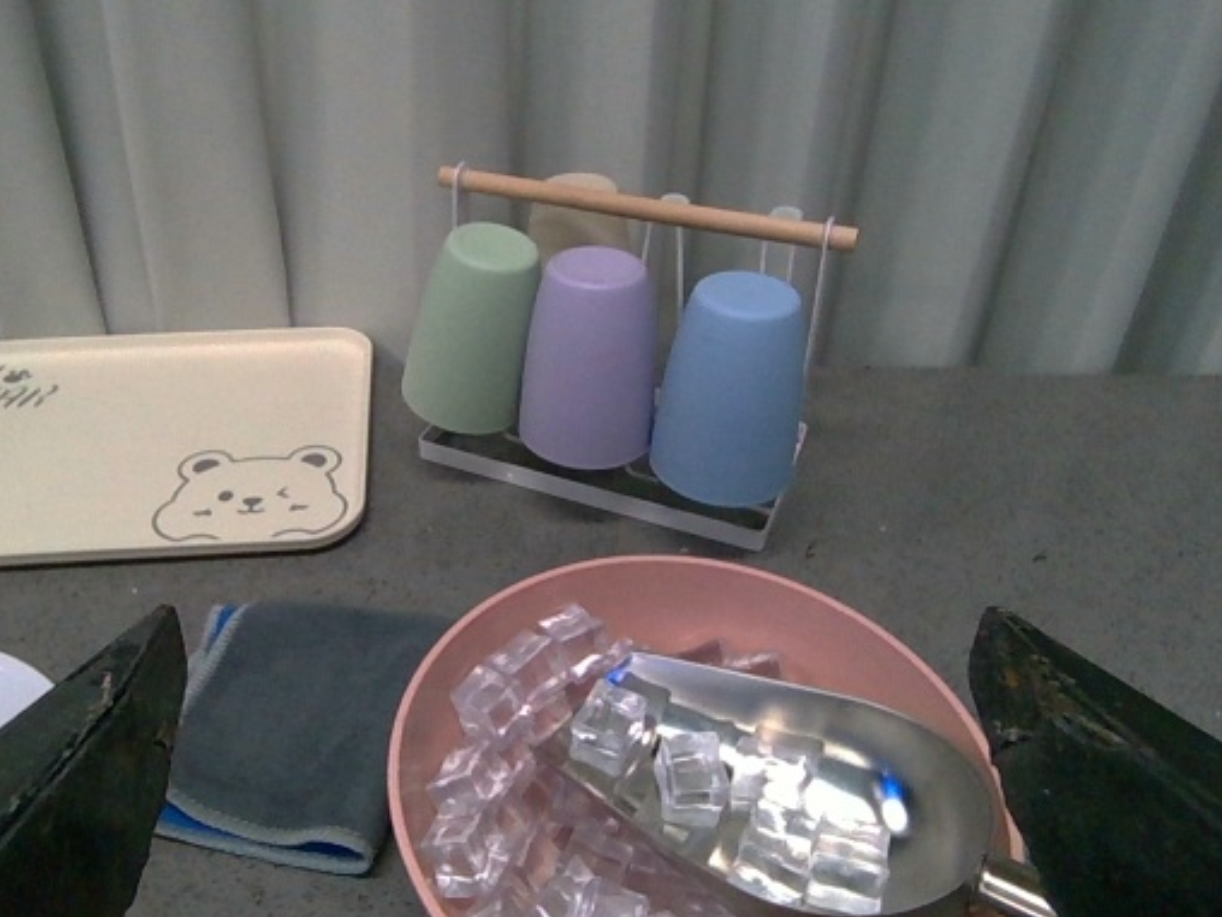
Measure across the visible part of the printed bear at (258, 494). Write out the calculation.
True size ~ 10.3 cm
Opposite edges: (173, 499), (338, 491)
Size in pixels = sqrt((338 - 173)**2 + (499 - 491)**2) = 165 px
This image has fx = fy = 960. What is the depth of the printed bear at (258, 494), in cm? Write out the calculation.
Distance from the camera = focal length * true size / size in pixels = 960 * 10.3 / 165 = 59.9 cm
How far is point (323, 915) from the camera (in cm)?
36.9
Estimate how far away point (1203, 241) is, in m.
0.703
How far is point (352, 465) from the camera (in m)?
0.631
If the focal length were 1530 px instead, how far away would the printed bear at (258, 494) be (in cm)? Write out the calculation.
Distance from the camera = focal length * true size / size in pixels = 1530 * 10.3 / 165 = 95.5 cm
